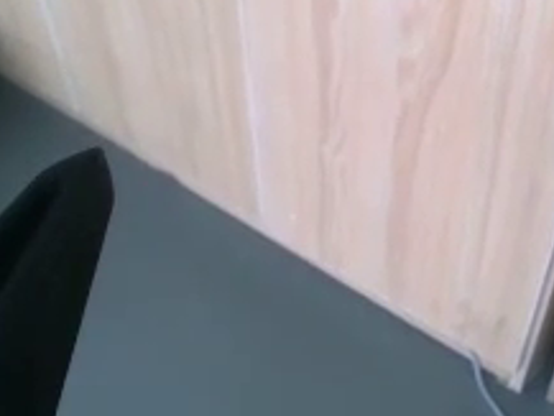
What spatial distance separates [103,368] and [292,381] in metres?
0.264

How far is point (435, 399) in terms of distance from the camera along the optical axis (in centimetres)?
113.4

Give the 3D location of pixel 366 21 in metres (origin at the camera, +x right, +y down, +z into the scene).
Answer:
(0.094, -0.191, 0.859)

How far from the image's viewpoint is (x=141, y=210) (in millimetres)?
1364

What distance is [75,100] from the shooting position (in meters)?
1.382

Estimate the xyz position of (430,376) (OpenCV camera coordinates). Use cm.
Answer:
(21.5, 23.6, 115.6)

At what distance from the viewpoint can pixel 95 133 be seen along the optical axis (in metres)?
1.410

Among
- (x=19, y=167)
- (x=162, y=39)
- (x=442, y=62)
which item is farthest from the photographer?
(x=19, y=167)

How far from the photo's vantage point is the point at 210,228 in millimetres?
1334

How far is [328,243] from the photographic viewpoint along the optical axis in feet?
3.841

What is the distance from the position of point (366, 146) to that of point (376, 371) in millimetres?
352

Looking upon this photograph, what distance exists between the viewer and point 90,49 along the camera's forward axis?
1.250 metres

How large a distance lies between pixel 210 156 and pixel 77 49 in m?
0.264

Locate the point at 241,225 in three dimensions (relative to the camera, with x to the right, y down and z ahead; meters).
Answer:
(-0.053, 0.030, 1.334)

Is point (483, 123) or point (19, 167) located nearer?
point (483, 123)

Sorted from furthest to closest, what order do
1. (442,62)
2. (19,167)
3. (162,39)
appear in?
(19,167)
(162,39)
(442,62)

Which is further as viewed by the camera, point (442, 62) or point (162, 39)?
point (162, 39)

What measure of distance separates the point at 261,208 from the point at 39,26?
0.444 metres

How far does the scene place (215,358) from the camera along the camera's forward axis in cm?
119.4

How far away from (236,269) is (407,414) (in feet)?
1.121

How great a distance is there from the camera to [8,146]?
4.682 feet

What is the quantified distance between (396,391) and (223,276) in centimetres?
31.5
